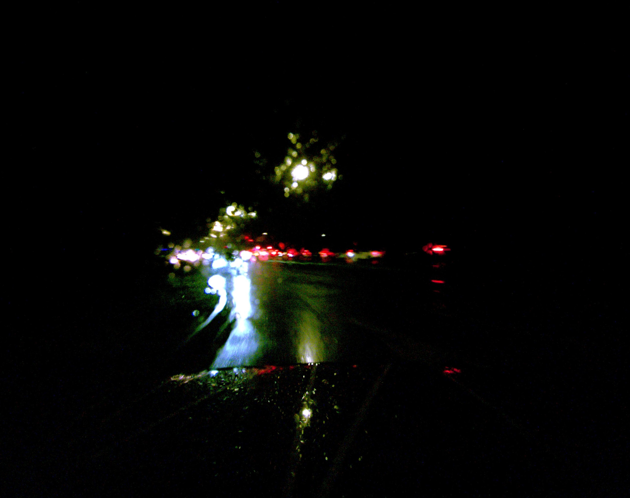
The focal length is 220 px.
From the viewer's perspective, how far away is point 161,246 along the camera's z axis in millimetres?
19655

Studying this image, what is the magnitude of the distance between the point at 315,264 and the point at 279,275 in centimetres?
675

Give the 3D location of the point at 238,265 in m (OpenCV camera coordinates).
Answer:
(-5.84, 1.08, 16.52)

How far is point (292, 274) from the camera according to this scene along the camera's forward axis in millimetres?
14505

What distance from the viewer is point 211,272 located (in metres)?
18.4

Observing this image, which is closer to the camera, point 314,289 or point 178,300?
point 178,300

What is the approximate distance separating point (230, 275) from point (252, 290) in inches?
285

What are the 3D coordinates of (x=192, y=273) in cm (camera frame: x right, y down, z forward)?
(-902, 161, 1617)

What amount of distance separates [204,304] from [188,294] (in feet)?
6.41

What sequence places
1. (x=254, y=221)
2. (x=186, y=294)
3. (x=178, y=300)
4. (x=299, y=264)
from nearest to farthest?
(x=178, y=300) → (x=186, y=294) → (x=299, y=264) → (x=254, y=221)

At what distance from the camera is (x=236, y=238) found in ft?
219

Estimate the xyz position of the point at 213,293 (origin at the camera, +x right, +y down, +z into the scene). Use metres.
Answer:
(-3.89, 1.57, 8.39)

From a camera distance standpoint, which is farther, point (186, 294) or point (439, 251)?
point (439, 251)

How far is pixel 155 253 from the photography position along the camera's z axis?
19.0m

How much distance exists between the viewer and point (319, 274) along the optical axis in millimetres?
14138

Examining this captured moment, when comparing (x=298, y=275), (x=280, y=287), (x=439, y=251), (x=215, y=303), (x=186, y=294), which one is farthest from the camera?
(x=439, y=251)

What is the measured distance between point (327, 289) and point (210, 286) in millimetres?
5276

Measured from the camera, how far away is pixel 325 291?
8.32 metres

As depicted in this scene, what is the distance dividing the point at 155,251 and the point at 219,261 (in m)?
6.98

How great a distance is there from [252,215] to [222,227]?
76.7 ft

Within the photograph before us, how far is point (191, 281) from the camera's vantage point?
12.4m

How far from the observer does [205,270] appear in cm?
2074
